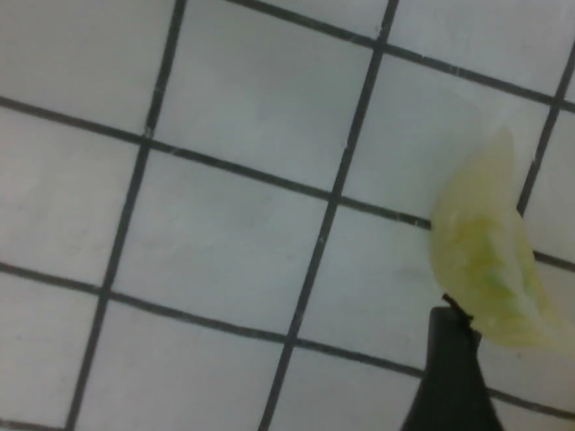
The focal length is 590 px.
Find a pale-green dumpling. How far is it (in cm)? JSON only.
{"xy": [490, 269], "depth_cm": 15.4}
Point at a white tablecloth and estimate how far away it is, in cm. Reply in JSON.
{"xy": [236, 92], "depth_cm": 14.2}
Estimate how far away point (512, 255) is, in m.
0.155
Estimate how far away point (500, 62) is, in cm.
14.7
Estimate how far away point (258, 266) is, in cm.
14.8
